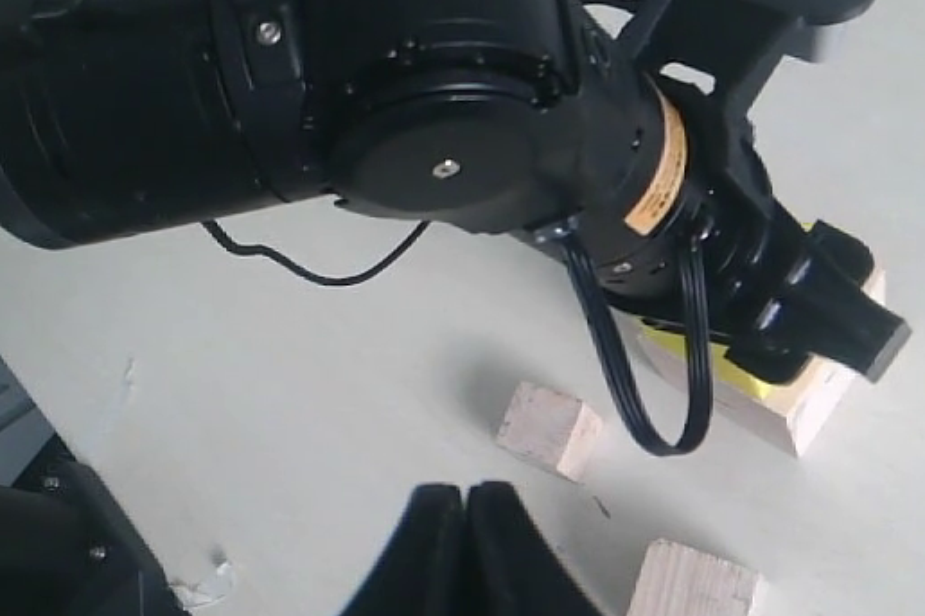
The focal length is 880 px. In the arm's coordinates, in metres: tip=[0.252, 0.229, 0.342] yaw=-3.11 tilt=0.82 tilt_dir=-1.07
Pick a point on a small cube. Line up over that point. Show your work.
Small cube: pixel (694, 615)
Spot straight below the gripper: (757, 612)
Offset right in the picture ≈ -0.026 m
Offset up in the picture ≈ -0.002 m
Picture right, in the arm's axes = (cos(yaw), sin(yaw)) = (cos(-3.11), sin(-3.11)) = (-1.000, -0.032)
Picture up, in the arm's axes = (-sin(yaw), cos(yaw)) = (0.032, -1.000)
Move = offset right × picture right + offset up × picture up = -0.026 × (-1.000, -0.032) + (-0.002) × (0.032, -1.000) = (0.026, 0.003) m
New position = tip + move = (0.252, 0.229) + (0.026, 0.003) = (0.278, 0.232) m
Distance to move = √(0.026² + 0.003²) = 0.026 m
Lined up before moving (within 0.02 m)? 0.026 ≥ 0.02, so no
